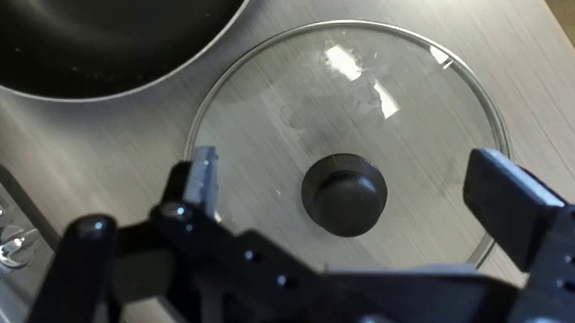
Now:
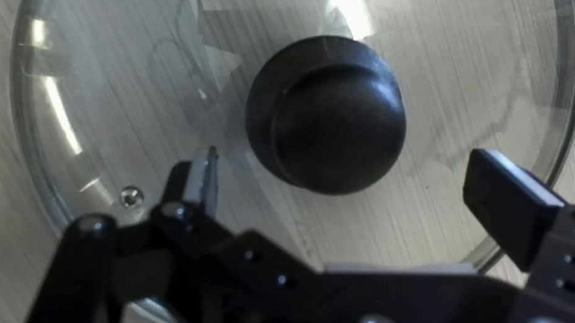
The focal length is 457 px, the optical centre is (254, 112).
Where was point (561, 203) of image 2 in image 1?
on the gripper
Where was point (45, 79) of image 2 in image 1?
hidden
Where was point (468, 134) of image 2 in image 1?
[450, 184]
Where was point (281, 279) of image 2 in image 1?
on the gripper
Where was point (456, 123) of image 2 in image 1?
[439, 179]
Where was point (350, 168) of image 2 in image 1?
[356, 225]
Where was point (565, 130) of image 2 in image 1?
hidden
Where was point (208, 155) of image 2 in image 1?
on the gripper
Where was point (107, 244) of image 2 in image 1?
on the gripper
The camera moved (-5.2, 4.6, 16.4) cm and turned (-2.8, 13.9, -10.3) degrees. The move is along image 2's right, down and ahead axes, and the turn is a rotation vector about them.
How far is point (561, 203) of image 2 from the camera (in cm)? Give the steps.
Match in image 1: it moves with the camera, so can't triangulate
Estimated depth: about 12.3 cm
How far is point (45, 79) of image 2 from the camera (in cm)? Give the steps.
Match in image 1: hidden, so can't triangulate
Estimated depth: about 20.1 cm
